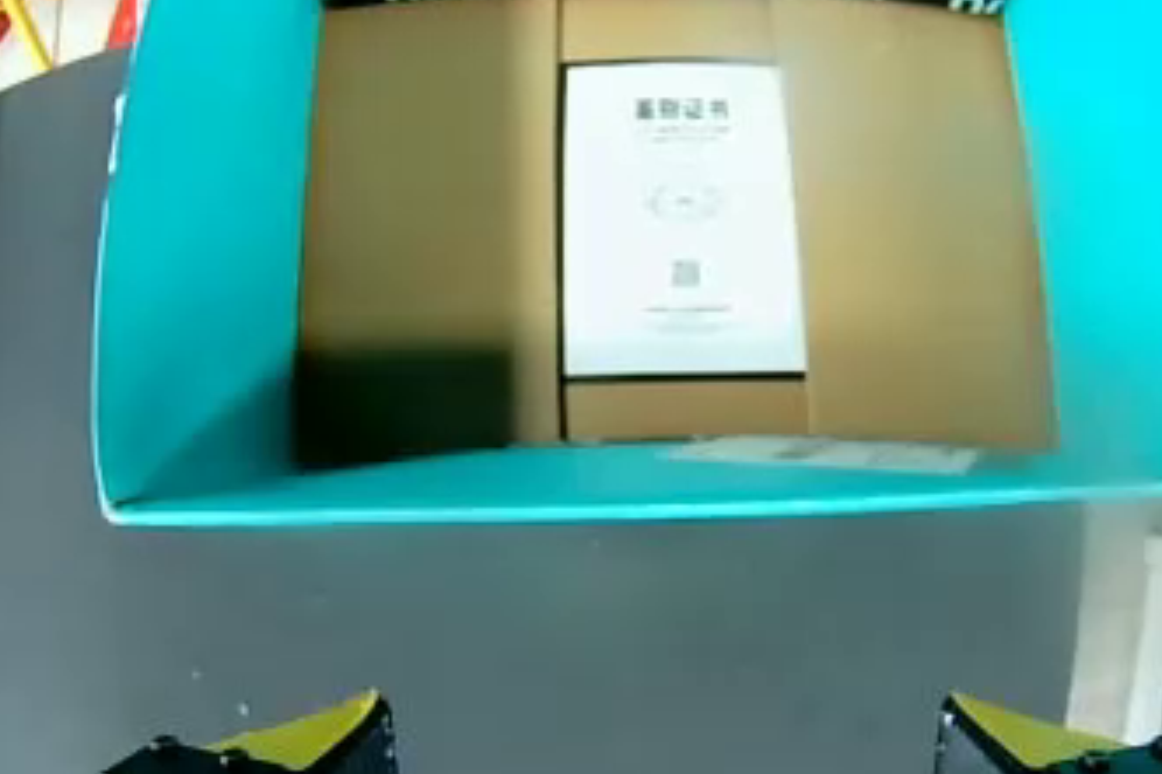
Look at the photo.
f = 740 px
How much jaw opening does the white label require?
112 millimetres
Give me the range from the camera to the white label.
346 millimetres
